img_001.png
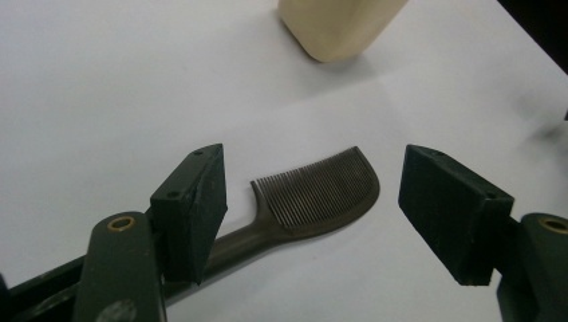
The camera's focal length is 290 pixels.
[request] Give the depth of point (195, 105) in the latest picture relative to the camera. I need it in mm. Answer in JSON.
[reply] {"estimate_mm": 211}
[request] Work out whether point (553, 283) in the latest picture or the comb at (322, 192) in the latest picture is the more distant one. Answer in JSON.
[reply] {"estimate": "comb at (322, 192) in the latest picture"}
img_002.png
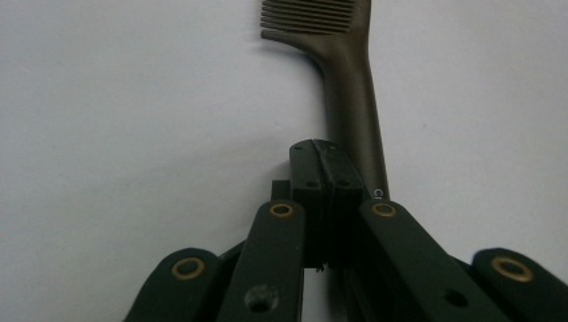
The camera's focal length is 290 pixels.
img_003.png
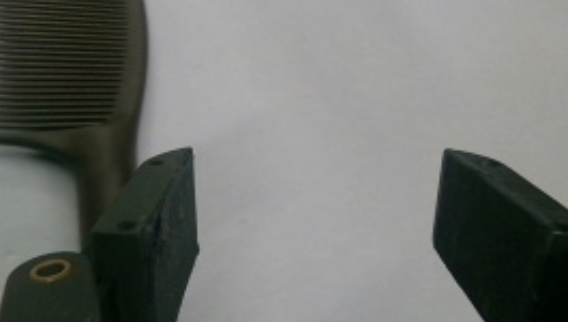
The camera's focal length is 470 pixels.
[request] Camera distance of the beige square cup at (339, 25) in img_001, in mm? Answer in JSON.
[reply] {"estimate_mm": 231}
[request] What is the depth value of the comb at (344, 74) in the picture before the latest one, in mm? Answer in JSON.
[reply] {"estimate_mm": 118}
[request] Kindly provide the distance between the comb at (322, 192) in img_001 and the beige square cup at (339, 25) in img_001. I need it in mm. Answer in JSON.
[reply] {"estimate_mm": 133}
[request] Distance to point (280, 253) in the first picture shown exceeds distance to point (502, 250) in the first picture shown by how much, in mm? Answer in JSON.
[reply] {"estimate_mm": 119}
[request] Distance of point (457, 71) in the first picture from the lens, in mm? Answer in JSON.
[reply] {"estimate_mm": 363}
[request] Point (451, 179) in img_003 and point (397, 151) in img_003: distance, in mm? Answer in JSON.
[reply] {"estimate_mm": 111}
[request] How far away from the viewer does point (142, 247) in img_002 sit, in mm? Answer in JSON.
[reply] {"estimate_mm": 93}
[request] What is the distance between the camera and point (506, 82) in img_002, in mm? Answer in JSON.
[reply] {"estimate_mm": 165}
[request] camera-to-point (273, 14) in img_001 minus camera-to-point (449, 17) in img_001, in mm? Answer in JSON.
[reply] {"estimate_mm": -129}
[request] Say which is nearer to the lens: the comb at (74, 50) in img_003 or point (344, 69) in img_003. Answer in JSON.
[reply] {"estimate": "comb at (74, 50) in img_003"}
